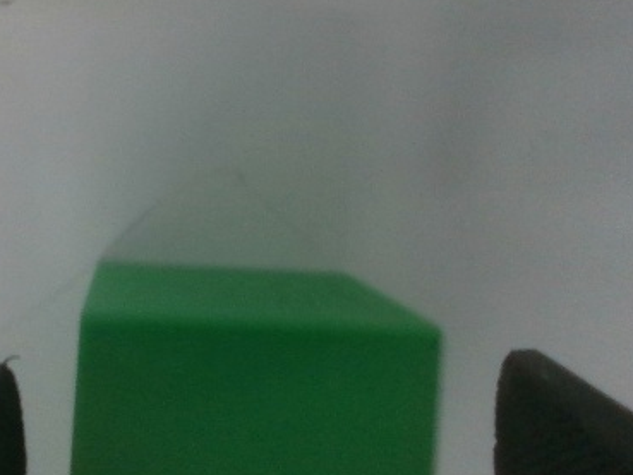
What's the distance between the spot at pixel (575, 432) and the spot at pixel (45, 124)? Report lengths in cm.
roughly 11 cm
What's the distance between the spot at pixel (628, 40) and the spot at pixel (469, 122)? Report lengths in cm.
roughly 4 cm
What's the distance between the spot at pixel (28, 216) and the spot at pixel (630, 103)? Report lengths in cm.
roughly 13 cm
